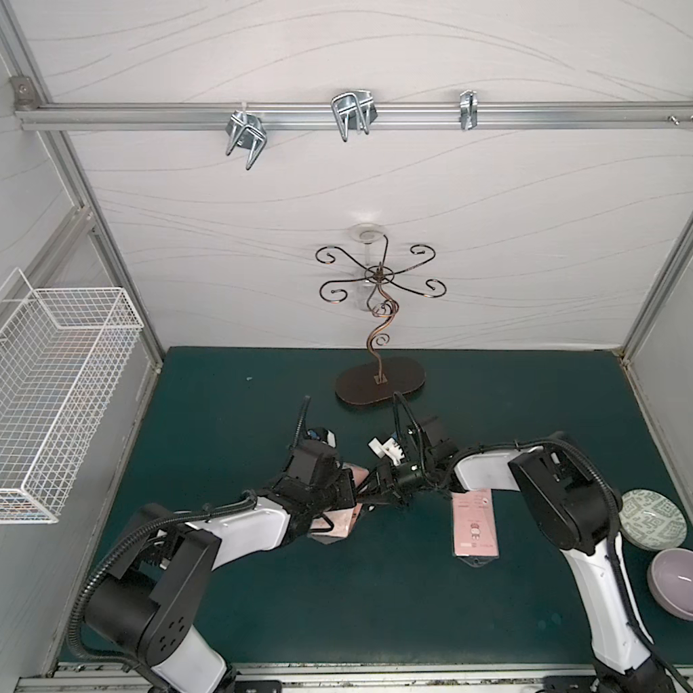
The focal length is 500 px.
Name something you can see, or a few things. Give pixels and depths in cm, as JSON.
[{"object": "brown metal hook stand", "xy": [390, 380], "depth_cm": 116.8}, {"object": "lilac bowl", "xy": [675, 580], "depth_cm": 85.7}]
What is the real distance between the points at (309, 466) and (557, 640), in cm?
51.0
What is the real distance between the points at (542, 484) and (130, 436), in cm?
94.0
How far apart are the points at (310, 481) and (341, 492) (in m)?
0.13
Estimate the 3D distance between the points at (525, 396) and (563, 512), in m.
0.60
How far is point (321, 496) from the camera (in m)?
0.80
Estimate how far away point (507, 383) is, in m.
1.18
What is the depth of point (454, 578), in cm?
89.6
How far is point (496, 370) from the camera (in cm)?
121.8
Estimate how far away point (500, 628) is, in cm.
82.9
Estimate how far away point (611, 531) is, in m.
0.58
